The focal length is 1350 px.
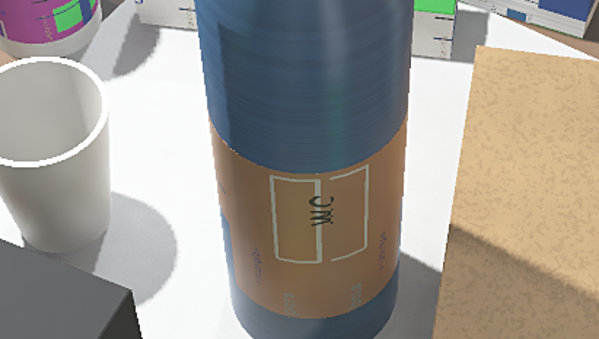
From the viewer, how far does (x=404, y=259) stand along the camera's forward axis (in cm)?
71.8

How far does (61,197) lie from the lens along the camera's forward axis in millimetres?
679

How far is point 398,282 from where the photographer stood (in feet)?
2.327

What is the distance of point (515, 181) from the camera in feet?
2.264

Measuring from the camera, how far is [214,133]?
0.579 m

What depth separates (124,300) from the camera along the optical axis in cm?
61.7

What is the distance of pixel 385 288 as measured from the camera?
2.179ft
